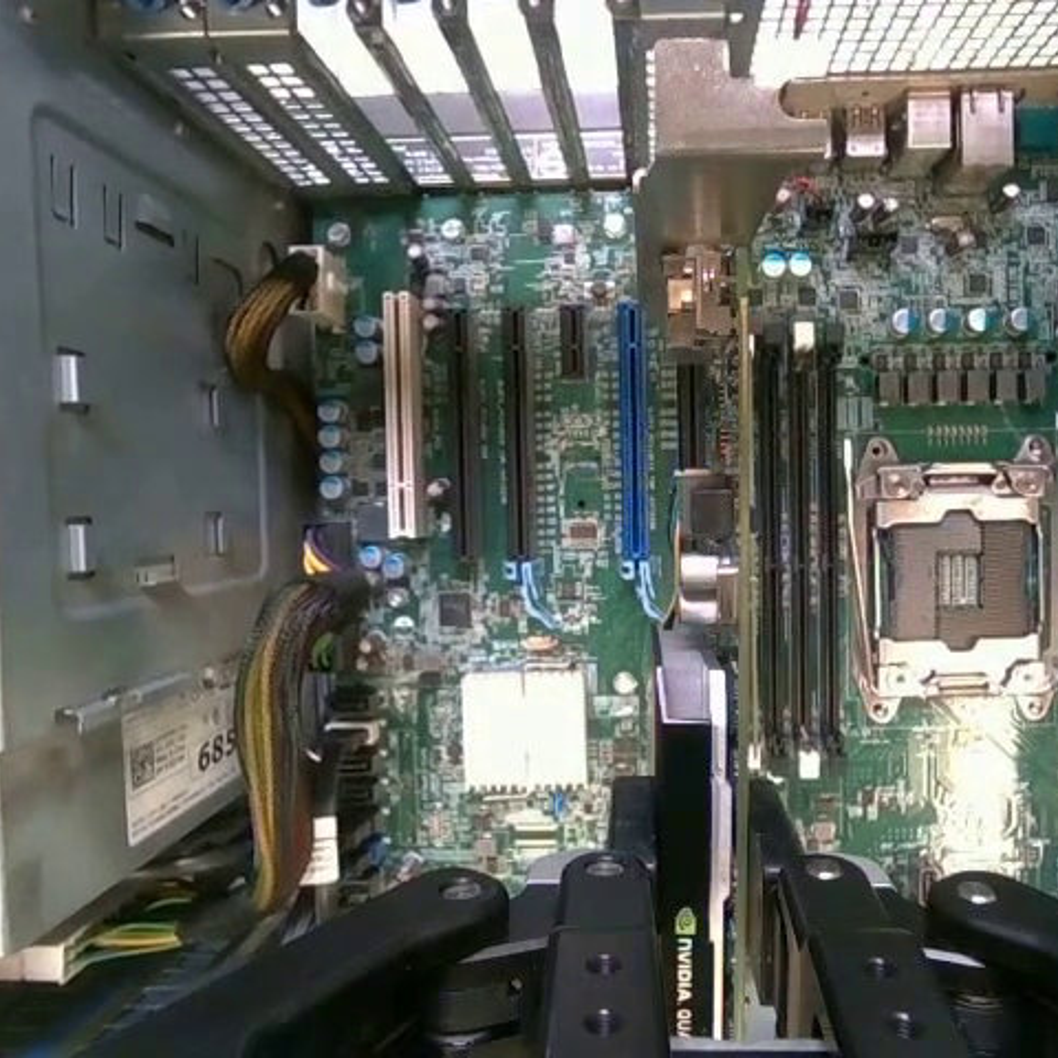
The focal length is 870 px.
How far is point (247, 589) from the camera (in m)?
0.278
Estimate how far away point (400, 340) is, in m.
0.300
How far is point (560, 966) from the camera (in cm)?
8.8
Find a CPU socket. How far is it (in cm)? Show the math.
Pixel: (957, 541)
Edge pixels: (957, 463), (957, 695)
Apparent span = 695 − 463 = 232 px
Actual span ≈ 8.3 cm
Depth = focal length × actual span / apparent span = 870 × 8.3 / 232 = 31.1 cm
